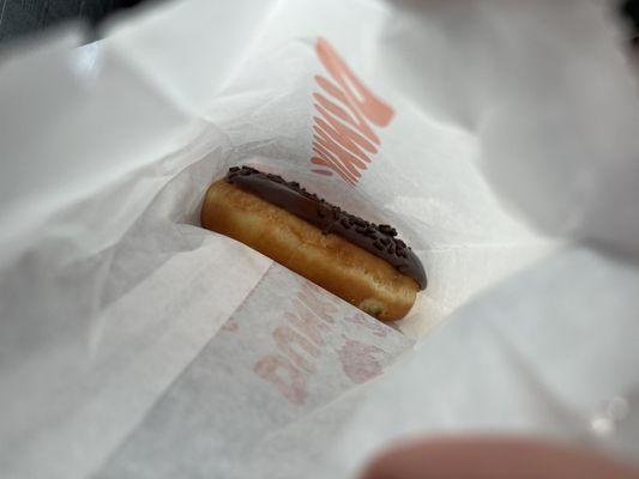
Give the true size of the donut at 315,241 along its longest axis. -> ~9.0 centimeters
